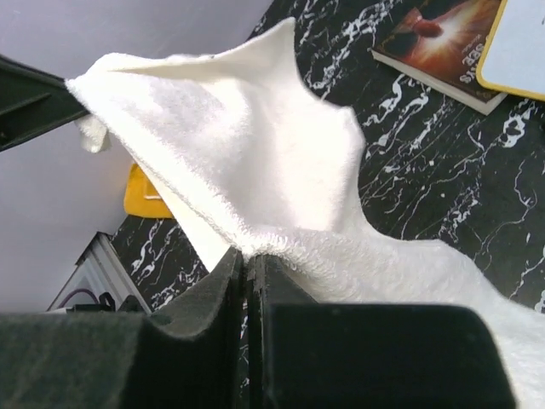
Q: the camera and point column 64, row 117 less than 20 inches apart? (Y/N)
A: Y
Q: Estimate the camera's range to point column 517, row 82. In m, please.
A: 0.430 metres
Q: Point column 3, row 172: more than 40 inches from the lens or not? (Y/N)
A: N
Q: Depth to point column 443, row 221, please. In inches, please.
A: 17.9 inches
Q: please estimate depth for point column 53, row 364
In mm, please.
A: 30 millimetres
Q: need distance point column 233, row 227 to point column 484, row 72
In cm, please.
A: 44.5 centimetres
